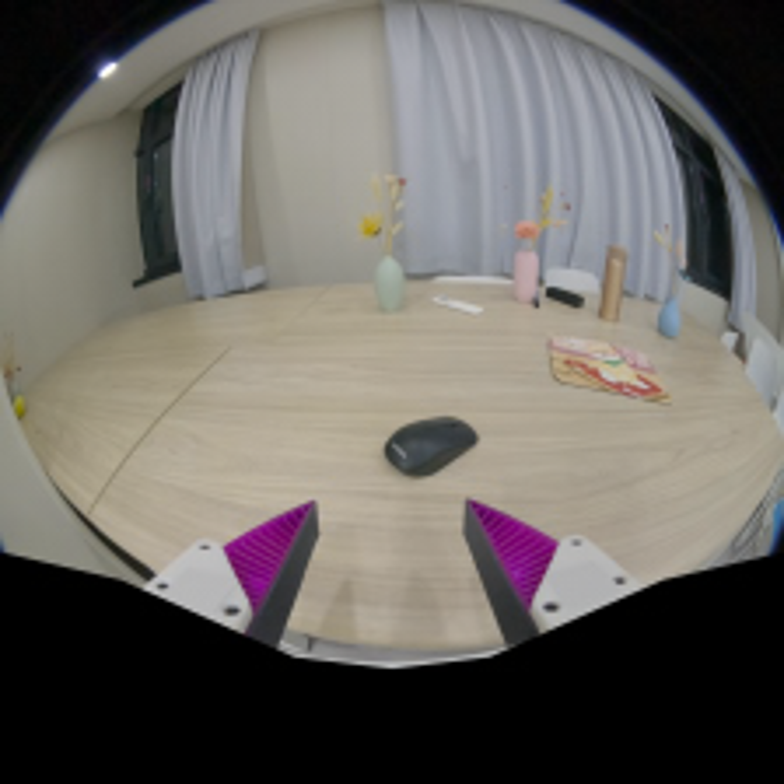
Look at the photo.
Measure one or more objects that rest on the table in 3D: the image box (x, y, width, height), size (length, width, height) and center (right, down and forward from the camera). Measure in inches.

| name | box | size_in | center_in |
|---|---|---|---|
| black computer mouse | [385, 416, 95, 60] | [3.7, 1.9, 1.2] | [1.7, 2.3, 12.6] |

